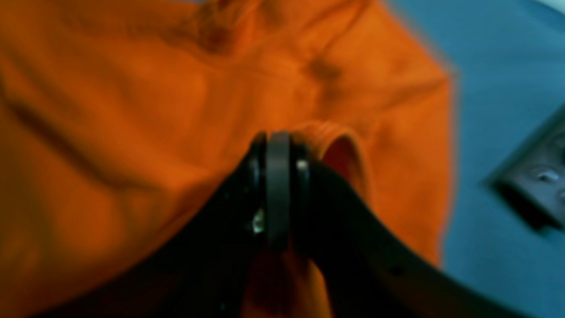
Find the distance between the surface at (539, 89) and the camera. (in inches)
6.9 inches

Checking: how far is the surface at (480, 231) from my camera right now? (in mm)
159 millimeters

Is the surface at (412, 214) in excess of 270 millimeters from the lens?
no

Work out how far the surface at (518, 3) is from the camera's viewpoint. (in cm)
19.3 centimeters

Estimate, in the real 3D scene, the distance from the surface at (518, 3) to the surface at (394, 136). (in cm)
13.6 centimeters

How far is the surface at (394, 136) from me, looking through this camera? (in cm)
17.3 centimeters

